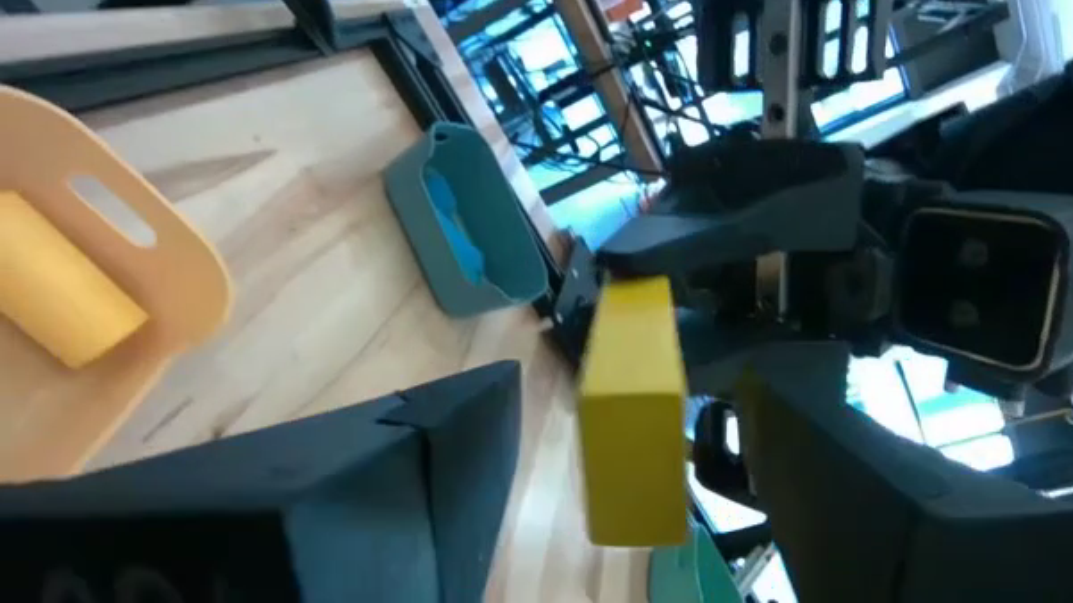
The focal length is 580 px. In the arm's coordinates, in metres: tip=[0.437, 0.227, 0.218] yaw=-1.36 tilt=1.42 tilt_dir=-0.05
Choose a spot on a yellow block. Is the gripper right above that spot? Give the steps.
Yellow block: at (63, 282)
Going straight down, the gripper lands: below the picture
Gap right in the picture ~ -0.065 m
Gap up in the picture ~ 0.082 m
Picture right, in the arm's axes = (cos(yaw), sin(yaw)) = (cos(-1.36), sin(-1.36)) = (0.209, -0.978)
Picture up, in the arm's axes = (-sin(yaw), cos(yaw)) = (0.978, 0.209)
Move = gap right * picture right + gap up * picture up = -0.065 * (0.209, -0.978) + 0.082 * (0.978, 0.209) = (0.067, 0.081) m
New position = tip + move = (0.437, 0.227) + (0.067, 0.081) = (0.504, 0.308) m
Distance to move = sqrt(0.067**2 + 0.081**2) = 0.105 m
Lined up (within 0.02 m)? 0.105 >= 0.02, so no
